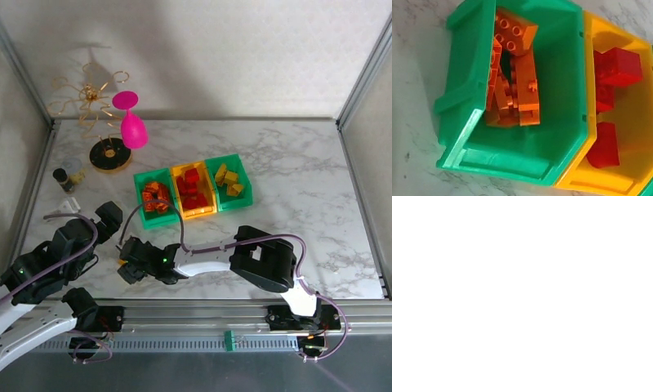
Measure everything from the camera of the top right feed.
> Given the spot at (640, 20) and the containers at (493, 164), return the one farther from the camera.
The spot at (640, 20).
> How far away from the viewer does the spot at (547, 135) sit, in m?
0.385 m.
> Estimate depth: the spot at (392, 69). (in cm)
33.5 cm.
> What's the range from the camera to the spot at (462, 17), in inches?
14.0 in.
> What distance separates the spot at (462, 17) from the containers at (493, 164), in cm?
13.9 cm.
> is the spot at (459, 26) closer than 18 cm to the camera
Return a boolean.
False
